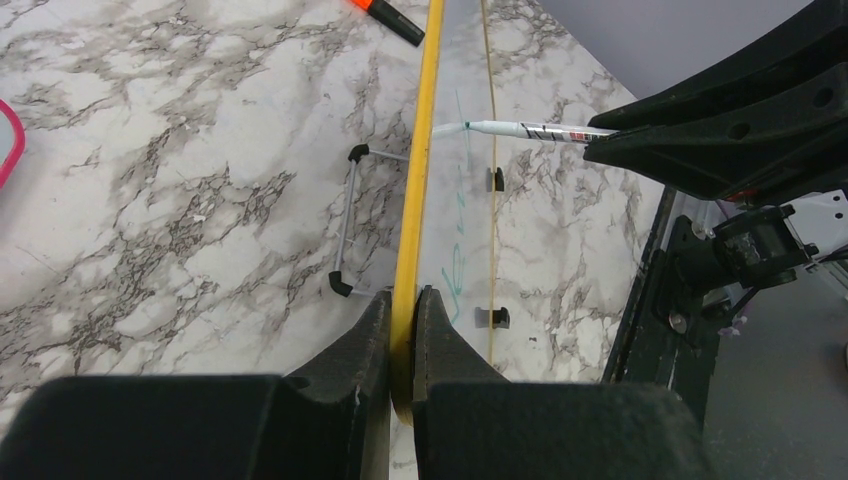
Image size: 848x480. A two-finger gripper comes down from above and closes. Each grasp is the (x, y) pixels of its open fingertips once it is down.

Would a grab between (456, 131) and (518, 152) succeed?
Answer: No

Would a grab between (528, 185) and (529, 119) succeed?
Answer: Yes

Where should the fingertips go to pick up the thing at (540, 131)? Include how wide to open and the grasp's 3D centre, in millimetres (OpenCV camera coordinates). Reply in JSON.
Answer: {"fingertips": [[490, 168], [533, 121]], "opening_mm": 63, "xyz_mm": [54, -64, 274]}

